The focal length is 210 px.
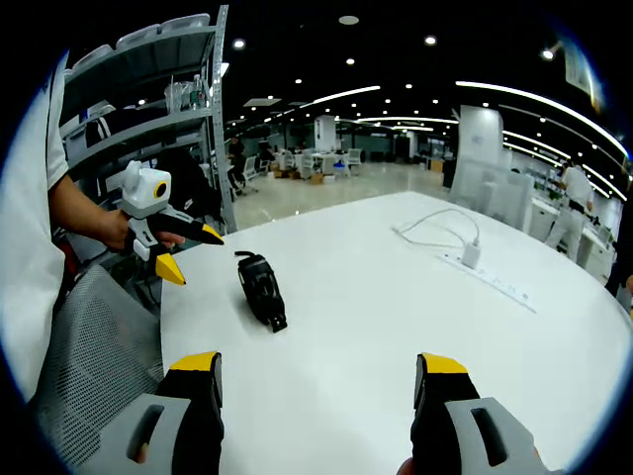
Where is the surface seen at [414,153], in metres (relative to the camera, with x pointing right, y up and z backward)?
(2.516, 2.566, -4.639)

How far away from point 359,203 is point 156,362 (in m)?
0.806

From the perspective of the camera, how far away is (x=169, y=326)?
0.267 meters

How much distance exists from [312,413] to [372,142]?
5.737 meters

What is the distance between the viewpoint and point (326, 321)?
292mm

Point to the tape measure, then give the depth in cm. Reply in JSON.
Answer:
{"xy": [262, 288], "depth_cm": 27.3}

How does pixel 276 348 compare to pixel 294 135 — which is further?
pixel 294 135

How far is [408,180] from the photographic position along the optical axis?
4.146m

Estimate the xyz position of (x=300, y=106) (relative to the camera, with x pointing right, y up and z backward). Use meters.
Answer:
(-0.451, 3.564, -4.223)

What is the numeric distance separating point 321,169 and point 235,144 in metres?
1.965

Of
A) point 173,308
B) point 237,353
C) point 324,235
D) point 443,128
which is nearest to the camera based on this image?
point 237,353

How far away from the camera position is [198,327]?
0.273m

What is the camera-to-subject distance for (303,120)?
460.4 centimetres

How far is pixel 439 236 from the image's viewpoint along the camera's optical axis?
1.765 feet

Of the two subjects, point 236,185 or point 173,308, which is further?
point 236,185

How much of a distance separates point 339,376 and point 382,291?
0.174 meters

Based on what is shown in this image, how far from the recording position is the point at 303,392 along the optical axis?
0.640 feet

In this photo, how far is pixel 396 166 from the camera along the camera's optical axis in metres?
4.729
